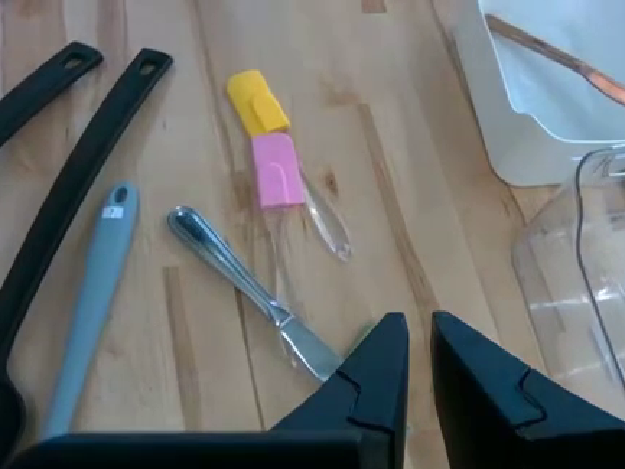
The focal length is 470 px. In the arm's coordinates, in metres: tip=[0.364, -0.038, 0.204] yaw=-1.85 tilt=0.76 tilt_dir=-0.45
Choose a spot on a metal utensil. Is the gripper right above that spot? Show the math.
Metal utensil: at (189, 225)
Where the gripper would land: (344, 405)
Gap right in the image ~ -0.112 m
Gap up in the image ~ 0.114 m
Image right, in the arm's axes = (cos(yaw), sin(yaw)) = (cos(-1.85), sin(-1.85)) = (-0.276, -0.961)
Image up, in the arm's axes = (-sin(yaw), cos(yaw)) = (0.961, -0.276)
Move = gap right * image right + gap up * image up = -0.112 * (-0.276, -0.961) + 0.114 * (0.961, -0.276) = (0.140, 0.076) m
Target = tip + move = (0.364, -0.038) + (0.140, 0.076) = (0.504, 0.038) m
Distance to move = sqrt(0.140**2 + 0.076**2) = 0.159 m
Lined up (within 0.02 m)? 0.159 >= 0.02, so no
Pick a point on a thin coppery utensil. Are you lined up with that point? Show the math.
Thin coppery utensil: at (606, 85)
Where the gripper would land: (344, 405)
Gap right in the image ~ 0.197 m
Gap up in the image ~ 0.245 m
Image right, in the arm's axes = (cos(yaw), sin(yaw)) = (cos(-1.85), sin(-1.85)) = (-0.276, -0.961)
Image up, in the arm's axes = (-sin(yaw), cos(yaw)) = (0.961, -0.276)
Move = gap right * image right + gap up * image up = 0.197 * (-0.276, -0.961) + 0.245 * (0.961, -0.276) = (0.181, -0.257) m
Target = tip + move = (0.364, -0.038) + (0.181, -0.257) = (0.545, -0.295) m
Distance to move = sqrt(0.181**2 + (-0.257)**2) = 0.314 m
Lined up (within 0.02 m)? 0.314 >= 0.02, so no
